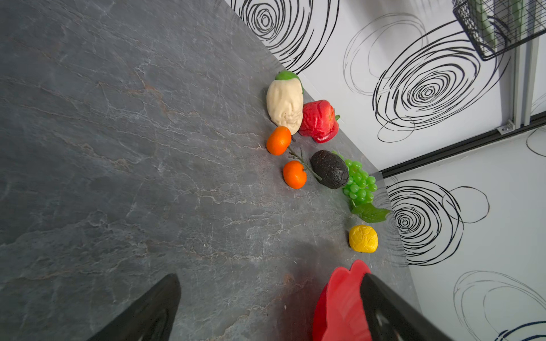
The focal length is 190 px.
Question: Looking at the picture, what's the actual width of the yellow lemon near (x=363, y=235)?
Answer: 5.3 centimetres

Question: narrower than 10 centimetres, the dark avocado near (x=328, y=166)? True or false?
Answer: true

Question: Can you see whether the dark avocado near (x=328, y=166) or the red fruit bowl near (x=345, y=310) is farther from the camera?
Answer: the dark avocado

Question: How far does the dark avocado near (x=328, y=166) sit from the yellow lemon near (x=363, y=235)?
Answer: 14.5 centimetres

